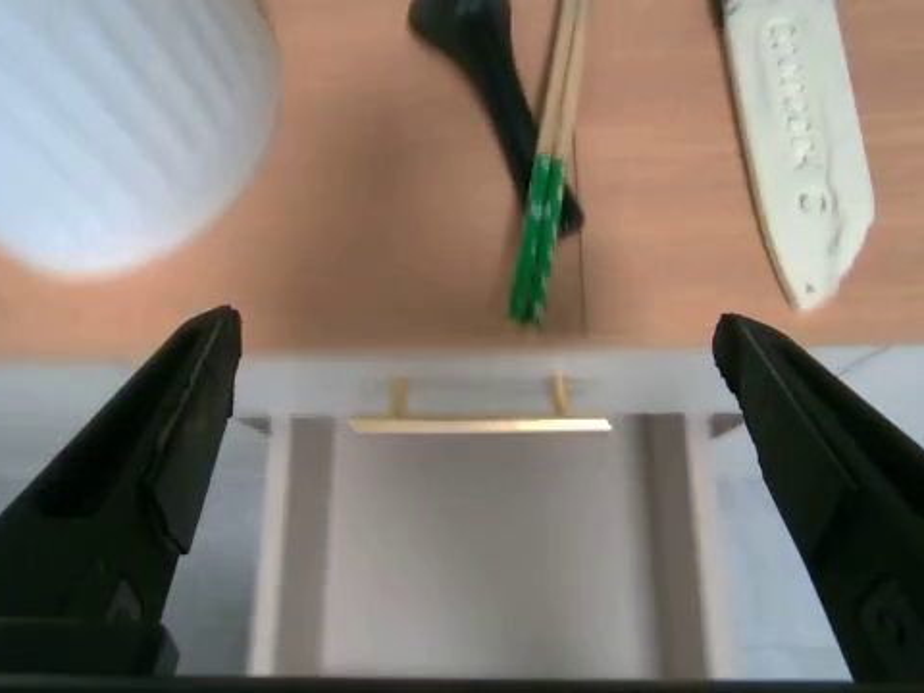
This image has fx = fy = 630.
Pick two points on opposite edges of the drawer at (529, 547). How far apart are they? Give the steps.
Actual size ≈ 33.6 cm
Opposite edges: (262, 549), (720, 547)
Size in pixels = √((720 − 262)² + (549 − 547)²) = 458 px
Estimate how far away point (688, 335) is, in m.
0.24
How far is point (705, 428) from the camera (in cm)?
48.9
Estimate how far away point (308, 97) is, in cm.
29.0
